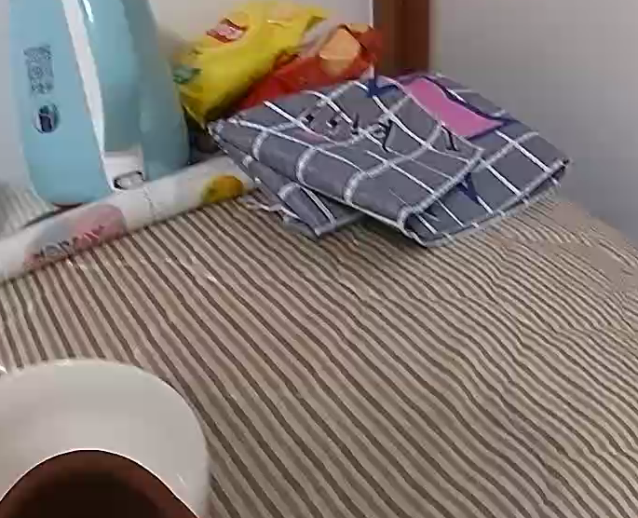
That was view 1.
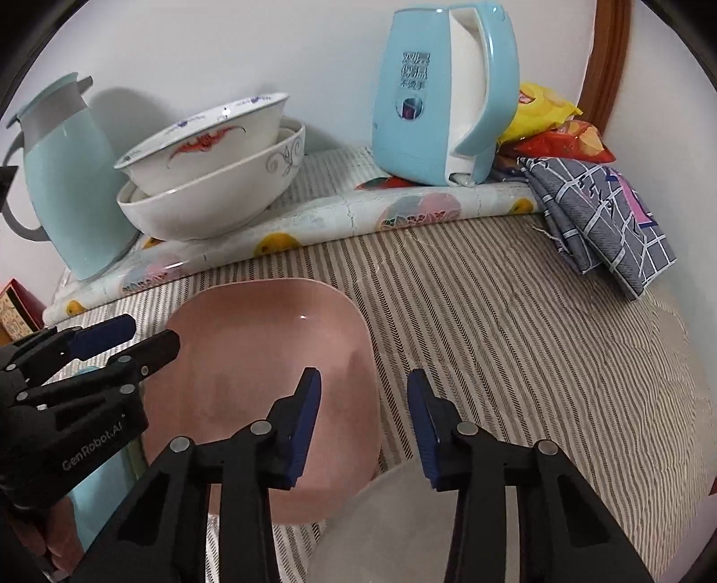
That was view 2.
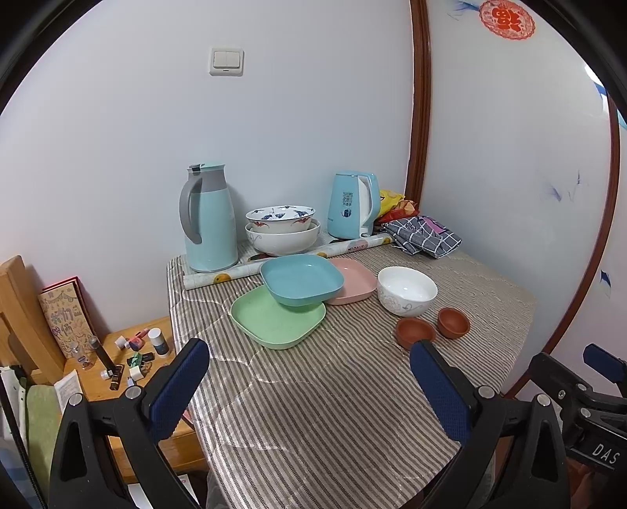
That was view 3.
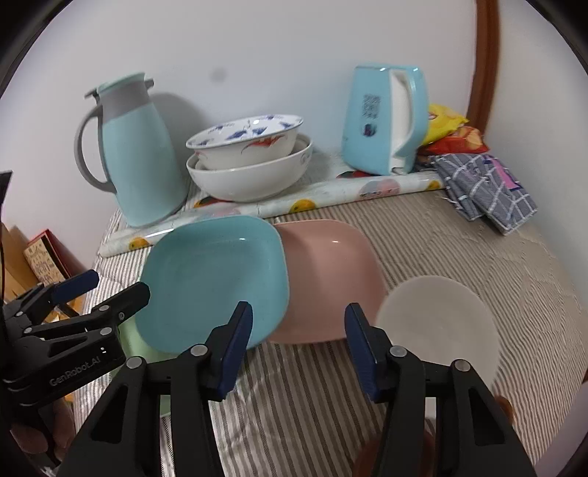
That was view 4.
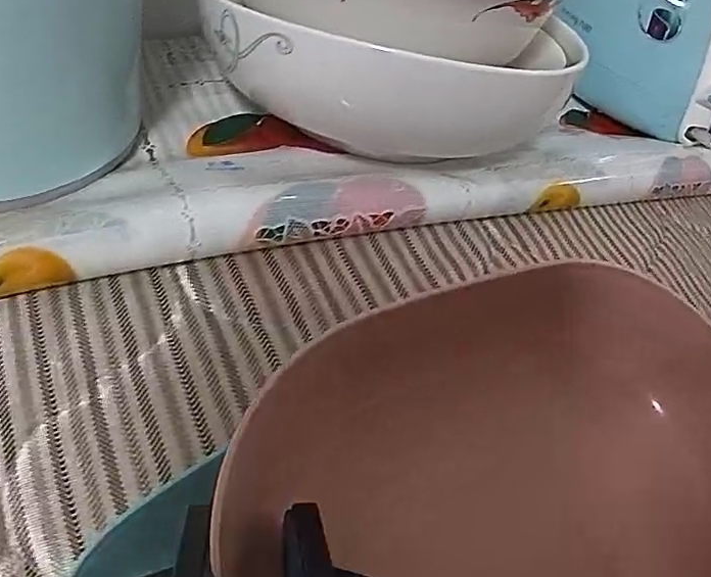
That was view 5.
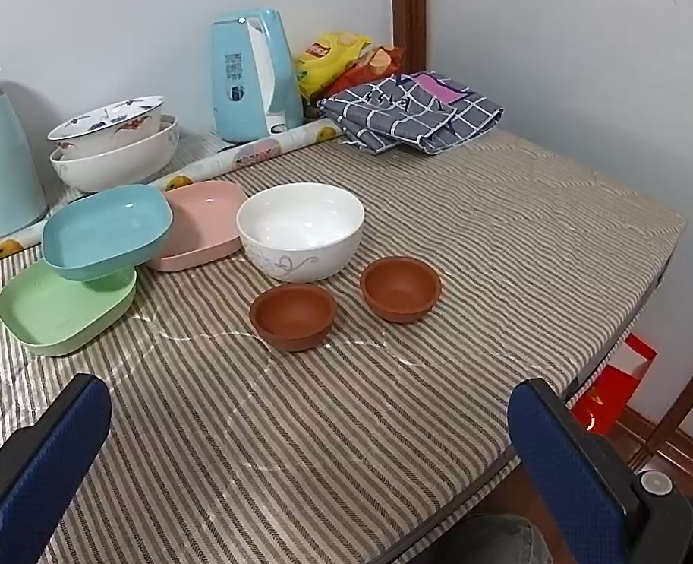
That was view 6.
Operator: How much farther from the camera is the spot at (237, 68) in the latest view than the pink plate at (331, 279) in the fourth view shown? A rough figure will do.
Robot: 39 cm
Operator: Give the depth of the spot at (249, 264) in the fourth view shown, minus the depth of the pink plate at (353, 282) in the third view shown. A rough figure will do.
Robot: -31 cm
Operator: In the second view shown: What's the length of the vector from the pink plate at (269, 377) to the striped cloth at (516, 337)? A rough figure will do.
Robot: About 18 cm
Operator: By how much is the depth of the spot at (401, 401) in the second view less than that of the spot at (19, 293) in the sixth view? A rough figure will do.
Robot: 25 cm
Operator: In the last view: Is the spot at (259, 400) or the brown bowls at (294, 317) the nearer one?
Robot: The spot at (259, 400)
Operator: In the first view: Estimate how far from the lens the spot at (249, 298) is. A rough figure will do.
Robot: About 37 cm
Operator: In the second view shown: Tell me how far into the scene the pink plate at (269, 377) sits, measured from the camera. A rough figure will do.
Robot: About 16 cm
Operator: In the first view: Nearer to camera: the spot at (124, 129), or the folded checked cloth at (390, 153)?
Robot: The spot at (124, 129)
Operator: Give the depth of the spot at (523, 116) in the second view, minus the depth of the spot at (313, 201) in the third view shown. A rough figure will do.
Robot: -50 cm
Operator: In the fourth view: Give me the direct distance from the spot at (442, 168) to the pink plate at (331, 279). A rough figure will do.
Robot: About 29 cm
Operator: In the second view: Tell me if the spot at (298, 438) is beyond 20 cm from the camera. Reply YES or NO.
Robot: NO
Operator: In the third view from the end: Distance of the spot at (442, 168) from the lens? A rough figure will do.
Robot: About 33 cm
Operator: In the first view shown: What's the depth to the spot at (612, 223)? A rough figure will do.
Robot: About 59 cm
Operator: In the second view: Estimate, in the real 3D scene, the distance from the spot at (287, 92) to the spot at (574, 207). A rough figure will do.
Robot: About 35 cm
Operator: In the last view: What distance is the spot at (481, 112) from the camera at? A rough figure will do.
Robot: About 74 cm
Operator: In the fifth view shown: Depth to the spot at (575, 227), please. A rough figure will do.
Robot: About 33 cm
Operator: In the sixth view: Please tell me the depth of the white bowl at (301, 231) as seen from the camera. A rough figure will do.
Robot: About 49 cm
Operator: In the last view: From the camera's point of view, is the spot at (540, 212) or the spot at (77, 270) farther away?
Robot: The spot at (540, 212)
